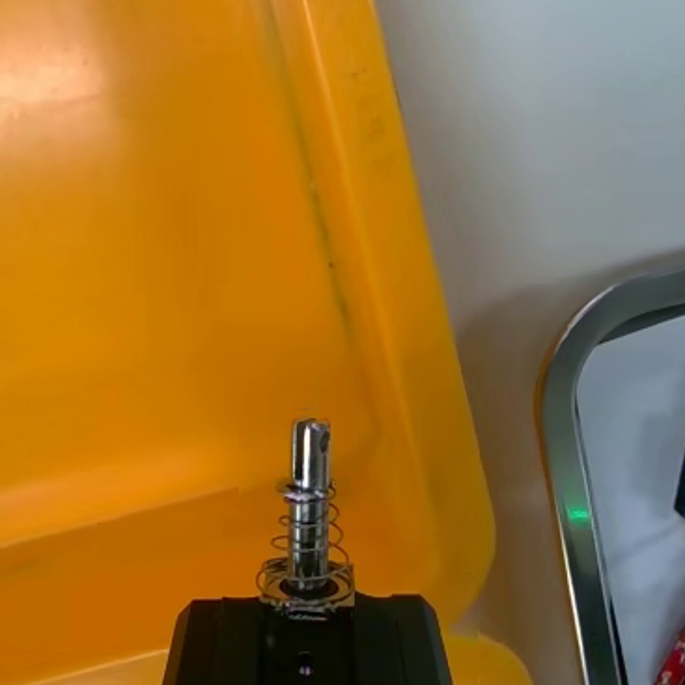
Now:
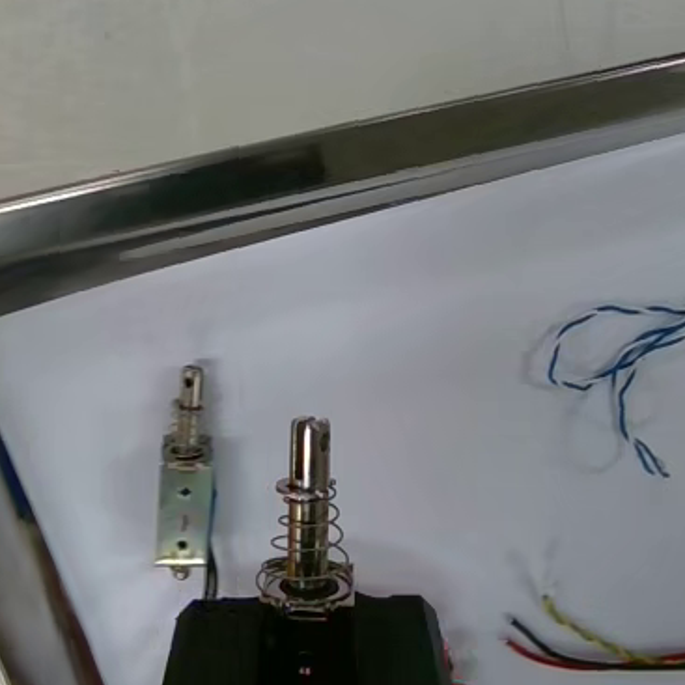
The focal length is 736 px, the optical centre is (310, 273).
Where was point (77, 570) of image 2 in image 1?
[612, 535]
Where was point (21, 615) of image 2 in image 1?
[601, 564]
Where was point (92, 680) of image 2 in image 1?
[612, 621]
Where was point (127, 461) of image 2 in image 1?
[661, 453]
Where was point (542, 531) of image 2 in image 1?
out of view
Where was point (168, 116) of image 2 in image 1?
out of view
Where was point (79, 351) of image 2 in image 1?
[642, 370]
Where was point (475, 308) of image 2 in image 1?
out of view
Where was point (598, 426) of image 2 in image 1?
out of view
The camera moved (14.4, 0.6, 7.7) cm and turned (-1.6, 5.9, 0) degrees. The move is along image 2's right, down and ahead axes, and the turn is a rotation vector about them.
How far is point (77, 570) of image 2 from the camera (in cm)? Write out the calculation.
In image 1: (612, 535)
Lens distortion: small
Corrected for the turn = (612, 535) rotated by (1.6, -5.9, 0) degrees = (524, 503)
Shift in x = 524 − 77 = 447 px
Pixels from centre = 524 − 310 = 214 px
Depth = (focal length × move right − pixels from centre × move ahead) / shift = (736 × 14.4 − 214 × 7.7) / 447 = (10598.4 − 1647.8) / 447 = 8950.6 / 447 = 20.0 cm
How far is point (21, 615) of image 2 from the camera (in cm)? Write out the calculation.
In image 1: (601, 564)
Lens distortion: small
Corrected for the turn = (601, 564) rotated by (1.6, -5.9, 0) degrees = (514, 531)
Shift in x = 514 − 21 = 493 px
Pixels from centre = 514 − 310 = 204 px
Depth = (focal length × move right − pixels from centre × move ahead) / shift = (736 × 14.4 − 204 × 7.7) / 493 = (10598.4 − 1570.8) / 493 = 9027.6 / 493 = 18.3 cm
